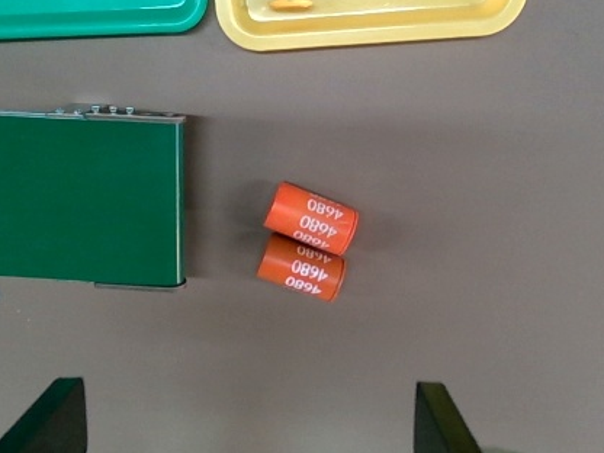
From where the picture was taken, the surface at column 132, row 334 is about 24.1 inches away.
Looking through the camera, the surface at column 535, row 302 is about 23.4 inches away.
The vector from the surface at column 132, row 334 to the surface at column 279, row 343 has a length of 6.3 inches.
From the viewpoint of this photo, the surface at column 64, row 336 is 24.2 inches away.
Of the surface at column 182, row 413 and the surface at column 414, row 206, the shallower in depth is the surface at column 414, row 206.
